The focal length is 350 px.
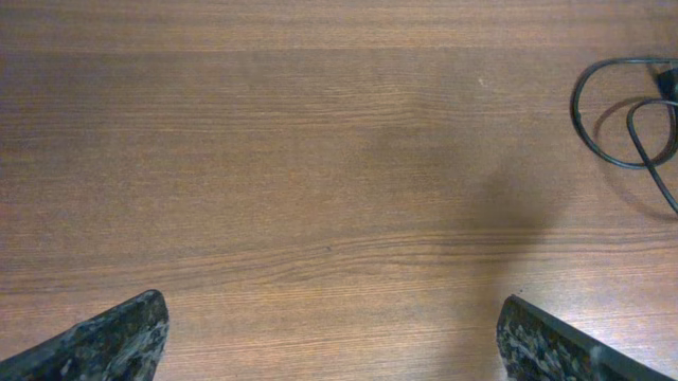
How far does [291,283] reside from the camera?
362 mm

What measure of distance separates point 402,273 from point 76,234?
344 mm

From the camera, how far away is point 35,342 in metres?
0.33

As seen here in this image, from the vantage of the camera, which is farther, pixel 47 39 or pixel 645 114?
pixel 645 114

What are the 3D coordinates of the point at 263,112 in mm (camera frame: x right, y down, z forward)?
(-89, -91, 400)

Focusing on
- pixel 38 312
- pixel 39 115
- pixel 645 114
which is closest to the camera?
pixel 38 312

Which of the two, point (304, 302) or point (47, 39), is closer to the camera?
point (304, 302)

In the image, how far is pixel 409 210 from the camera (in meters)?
0.39

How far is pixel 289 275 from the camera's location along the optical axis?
0.36 meters

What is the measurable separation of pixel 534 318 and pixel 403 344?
0.31 meters

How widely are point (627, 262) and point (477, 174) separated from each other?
20.4 centimetres

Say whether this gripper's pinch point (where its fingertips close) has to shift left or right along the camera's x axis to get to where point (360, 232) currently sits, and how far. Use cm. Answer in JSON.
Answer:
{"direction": "right", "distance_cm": 2.4}

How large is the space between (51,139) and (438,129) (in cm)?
43.7

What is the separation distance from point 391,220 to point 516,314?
297 mm

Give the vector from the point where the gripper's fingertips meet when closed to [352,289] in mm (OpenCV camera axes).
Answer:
(14, 71, 270)

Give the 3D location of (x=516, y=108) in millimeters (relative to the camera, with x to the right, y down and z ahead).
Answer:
(222, -104, 431)

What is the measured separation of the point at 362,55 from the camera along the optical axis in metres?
0.43

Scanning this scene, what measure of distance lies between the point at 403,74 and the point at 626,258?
13.52 inches

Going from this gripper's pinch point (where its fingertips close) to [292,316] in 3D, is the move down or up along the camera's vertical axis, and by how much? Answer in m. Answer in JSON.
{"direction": "down", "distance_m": 0.096}

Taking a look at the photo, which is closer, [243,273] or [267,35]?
[243,273]

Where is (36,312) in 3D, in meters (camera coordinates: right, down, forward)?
(-0.298, 0.120, 0.335)

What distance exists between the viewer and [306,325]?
13.93 inches

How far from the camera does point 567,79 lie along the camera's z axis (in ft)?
1.47

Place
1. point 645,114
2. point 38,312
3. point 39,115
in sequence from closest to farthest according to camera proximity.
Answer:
1. point 38,312
2. point 39,115
3. point 645,114

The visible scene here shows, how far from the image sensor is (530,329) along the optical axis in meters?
0.08

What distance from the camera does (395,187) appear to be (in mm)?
394

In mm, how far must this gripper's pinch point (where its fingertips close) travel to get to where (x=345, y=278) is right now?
279
